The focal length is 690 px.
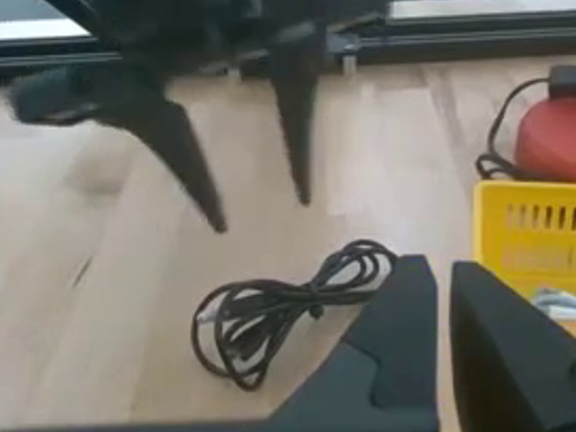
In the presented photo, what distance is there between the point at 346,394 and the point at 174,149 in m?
0.285

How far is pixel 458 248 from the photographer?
0.407m

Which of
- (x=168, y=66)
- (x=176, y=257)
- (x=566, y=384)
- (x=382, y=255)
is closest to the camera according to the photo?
(x=566, y=384)

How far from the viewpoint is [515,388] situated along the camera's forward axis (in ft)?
0.216

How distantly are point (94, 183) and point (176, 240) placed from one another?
0.339 ft

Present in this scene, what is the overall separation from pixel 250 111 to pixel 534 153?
24.6 centimetres

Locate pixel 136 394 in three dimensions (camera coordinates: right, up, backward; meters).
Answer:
(-0.070, -0.084, -0.342)

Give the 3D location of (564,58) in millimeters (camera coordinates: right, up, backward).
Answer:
(266, 152, -627)

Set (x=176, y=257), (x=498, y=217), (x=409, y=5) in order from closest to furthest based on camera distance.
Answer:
1. (x=498, y=217)
2. (x=176, y=257)
3. (x=409, y=5)

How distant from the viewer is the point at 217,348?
1.106ft

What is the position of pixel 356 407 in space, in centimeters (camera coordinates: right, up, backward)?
(0.6, -1.7, -6.2)

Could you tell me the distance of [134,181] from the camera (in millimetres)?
511

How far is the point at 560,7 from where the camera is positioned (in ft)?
2.354

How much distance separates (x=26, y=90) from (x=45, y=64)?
0.365m

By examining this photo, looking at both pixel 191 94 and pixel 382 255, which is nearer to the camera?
pixel 382 255

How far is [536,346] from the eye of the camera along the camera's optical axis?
0.235 feet

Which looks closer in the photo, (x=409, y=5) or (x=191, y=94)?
(x=191, y=94)

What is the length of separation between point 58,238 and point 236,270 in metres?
0.122

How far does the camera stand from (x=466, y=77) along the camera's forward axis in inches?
24.11

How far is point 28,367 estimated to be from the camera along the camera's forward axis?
36.6 centimetres

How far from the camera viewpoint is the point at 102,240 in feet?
1.488

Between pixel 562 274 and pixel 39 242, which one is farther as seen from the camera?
pixel 39 242

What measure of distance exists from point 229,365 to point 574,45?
0.486 metres
